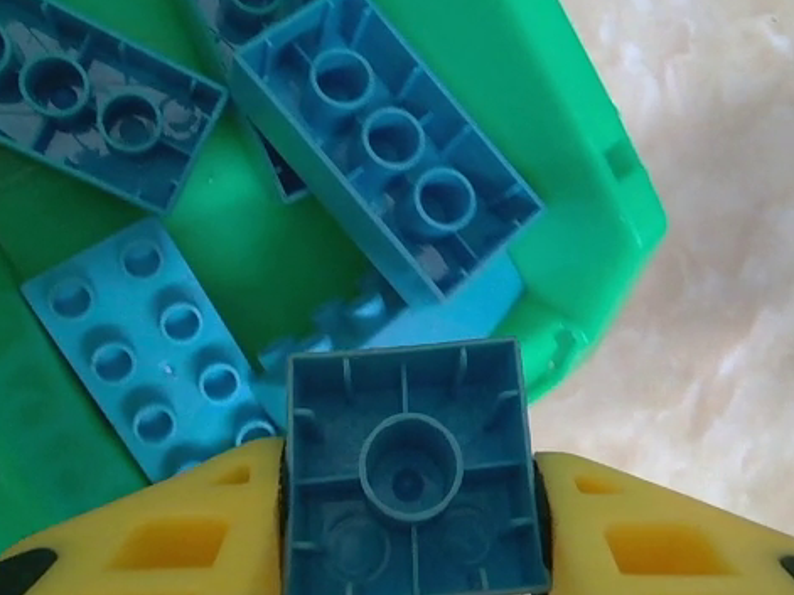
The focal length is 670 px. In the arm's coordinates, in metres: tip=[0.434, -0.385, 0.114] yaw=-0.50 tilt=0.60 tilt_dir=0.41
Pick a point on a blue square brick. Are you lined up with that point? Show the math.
Blue square brick: at (407, 457)
Spot straight below the gripper: (417, 485)
Error right in the image ≈ -0.005 m
Error up in the image ≈ 0.007 m
Image right, in the arm's axes = (cos(yaw), sin(yaw)) = (cos(-0.50), sin(-0.50)) = (0.878, -0.479)
Image up, in the arm's axes = (-sin(yaw), cos(yaw)) = (0.479, 0.878)
Move = error right * image right + error up * image up = -0.005 * (0.878, -0.479) + 0.007 * (0.479, 0.878) = (-0.001, 0.009) m
Target = tip + move = (0.434, -0.385) + (-0.001, 0.009) = (0.433, -0.376) m
Distance to move = sqrt((-0.001)^2 + 0.009^2) = 0.009 m
Lined up (within 0.02 m)? 0.009 < 0.02, so yes
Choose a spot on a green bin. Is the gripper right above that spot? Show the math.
Green bin: at (558, 85)
Spot straight below the gripper: (417, 485)
Error right in the image ≈ 0.032 m
Error up in the image ≈ 0.063 m
Image right, in the arm's axes = (cos(yaw), sin(yaw)) = (cos(-0.50), sin(-0.50)) = (0.878, -0.479)
Image up, in the arm's axes = (-sin(yaw), cos(yaw)) = (0.479, 0.878)
Move = error right * image right + error up * image up = 0.032 * (0.878, -0.479) + 0.063 * (0.479, 0.878) = (0.058, 0.040) m
Target = tip + move = (0.434, -0.385) + (0.058, 0.040) = (0.492, -0.345) m
Distance to move = sqrt(0.058^2 + 0.040^2) = 0.070 m
Lined up (within 0.02 m)? 0.070 >= 0.02, so no
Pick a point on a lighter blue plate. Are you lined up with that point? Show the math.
Lighter blue plate: at (154, 339)
Spot straight below the gripper: (417, 485)
Error right in the image ≈ -0.033 m
Error up in the image ≈ 0.013 m
Image right, in the arm's axes = (cos(yaw), sin(yaw)) = (cos(-0.50), sin(-0.50)) = (0.878, -0.479)
Image up, in the arm's axes = (-sin(yaw), cos(yaw)) = (0.479, 0.878)
Move = error right * image right + error up * image up = -0.033 * (0.878, -0.479) + 0.013 * (0.479, 0.878) = (-0.023, 0.027) m
Target = tip + move = (0.434, -0.385) + (-0.023, 0.027) = (0.411, -0.358) m
Distance to move = sqrt((-0.023)^2 + 0.027^2) = 0.035 m
Lined up (within 0.02 m)? 0.035 >= 0.02, so no
